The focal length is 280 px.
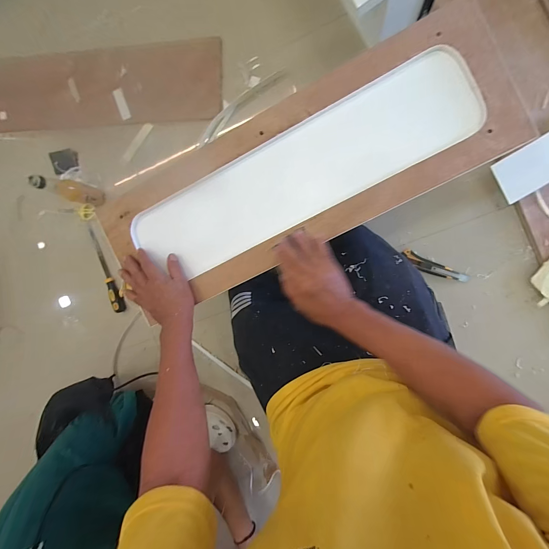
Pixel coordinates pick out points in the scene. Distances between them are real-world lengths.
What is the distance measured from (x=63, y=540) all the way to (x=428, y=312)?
687 mm

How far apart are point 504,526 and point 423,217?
62.0 cm

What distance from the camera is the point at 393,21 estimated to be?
55.4 cm

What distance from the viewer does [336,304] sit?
428 millimetres

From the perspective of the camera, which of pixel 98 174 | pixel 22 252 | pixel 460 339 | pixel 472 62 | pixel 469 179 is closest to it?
pixel 472 62

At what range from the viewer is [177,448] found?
12.97 inches

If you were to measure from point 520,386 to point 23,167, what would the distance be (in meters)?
1.50

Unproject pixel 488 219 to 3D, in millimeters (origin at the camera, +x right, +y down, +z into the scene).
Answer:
(517, -133, 653)

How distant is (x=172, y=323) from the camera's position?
1.476 ft

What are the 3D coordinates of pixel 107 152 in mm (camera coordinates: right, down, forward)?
(-471, -346, 801)

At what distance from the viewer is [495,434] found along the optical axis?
0.26 m

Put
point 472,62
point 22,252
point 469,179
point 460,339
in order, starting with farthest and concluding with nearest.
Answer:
point 22,252
point 460,339
point 469,179
point 472,62

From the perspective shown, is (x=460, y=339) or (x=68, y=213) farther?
(x=68, y=213)

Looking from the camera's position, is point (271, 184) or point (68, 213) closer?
point (271, 184)

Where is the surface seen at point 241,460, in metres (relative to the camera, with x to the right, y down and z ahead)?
(-0.094, 0.549, 0.807)

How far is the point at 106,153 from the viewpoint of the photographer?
31.50 inches

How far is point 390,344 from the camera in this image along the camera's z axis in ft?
1.25

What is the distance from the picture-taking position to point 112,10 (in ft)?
2.52

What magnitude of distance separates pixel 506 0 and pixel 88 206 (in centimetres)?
118.4

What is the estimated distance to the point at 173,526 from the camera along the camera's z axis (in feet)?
0.84

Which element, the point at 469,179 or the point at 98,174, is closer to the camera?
the point at 469,179

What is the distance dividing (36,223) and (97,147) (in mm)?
321

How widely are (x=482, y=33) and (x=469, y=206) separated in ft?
1.14
